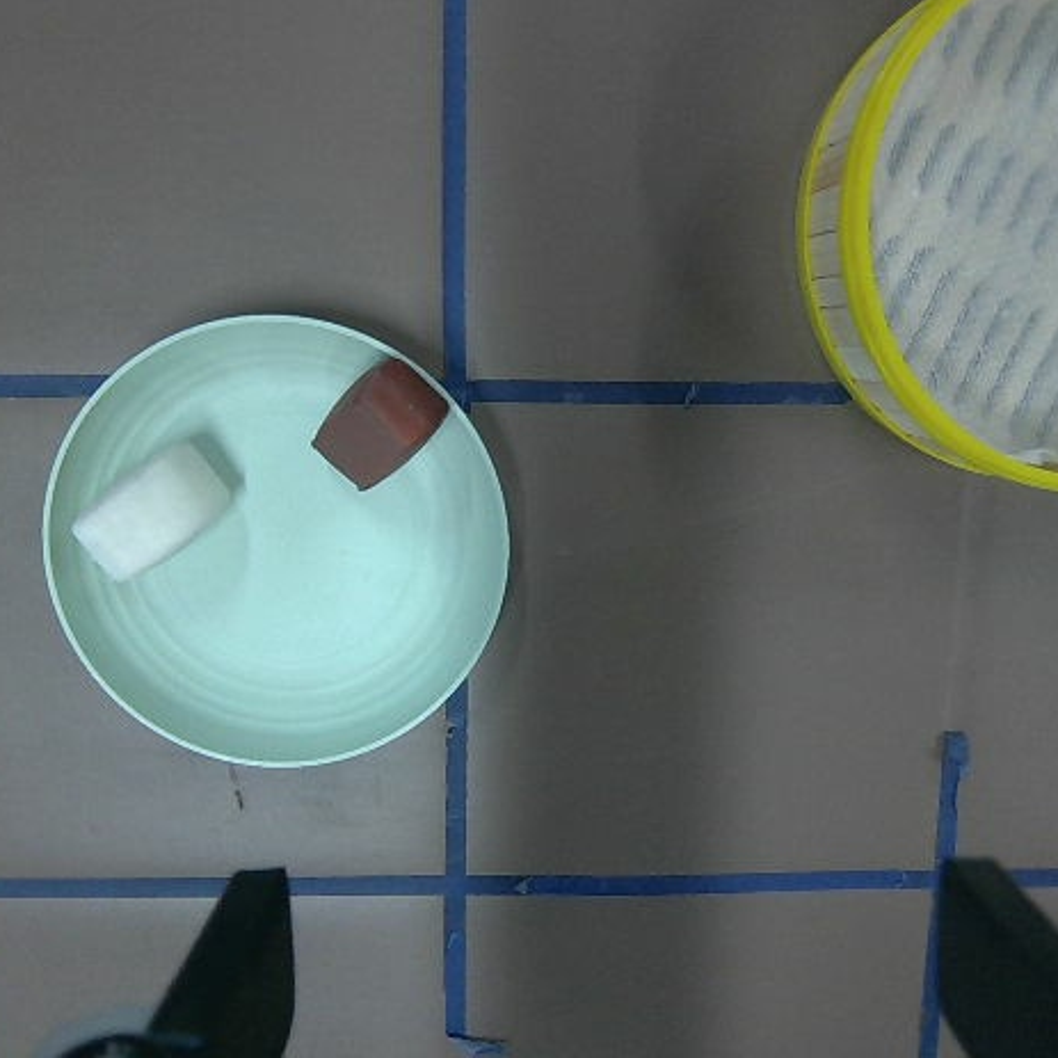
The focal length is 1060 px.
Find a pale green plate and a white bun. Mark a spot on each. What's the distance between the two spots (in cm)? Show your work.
Pale green plate: pixel (279, 716), depth ≈ 48.3 cm
White bun: pixel (151, 510), depth ≈ 43.6 cm
Gap across the image ≈ 10.3 cm
Depth gap = 48.3 - 43.6 = 4.7 cm
Distance = √(gap across the image² + depth gap²) = √(10.3² + 4.7²) = 11.3 cm
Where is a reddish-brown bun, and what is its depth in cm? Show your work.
Position in the image: (382, 423)
Opposite edges: (347, 390), (413, 456)
Size in pixels = √((413 - 347)² + (456 - 390)²) = 93 px
Real size ≈ 3.9 cm
Depth = focal length · real size / size in pixels = 1060 · 3.9 / 93 = 44.5 cm
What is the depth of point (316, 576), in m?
0.48
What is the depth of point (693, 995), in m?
0.53
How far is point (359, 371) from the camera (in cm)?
45.6
